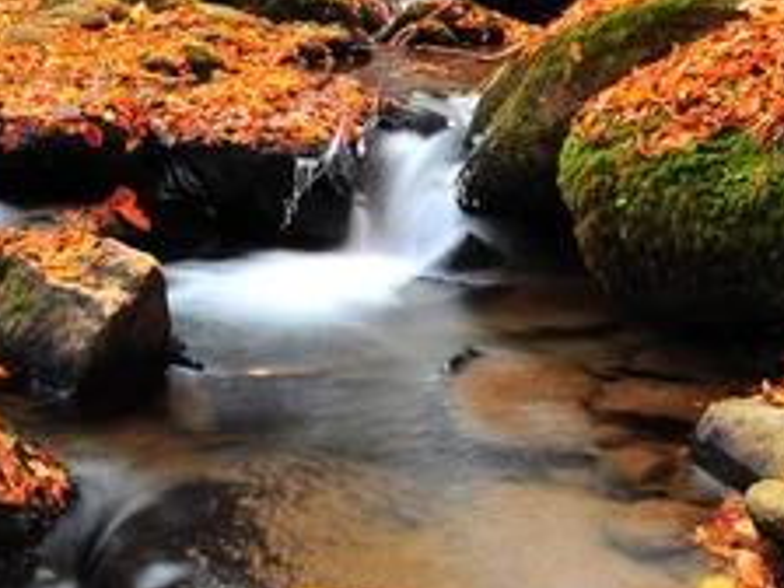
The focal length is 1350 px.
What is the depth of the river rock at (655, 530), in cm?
473.4
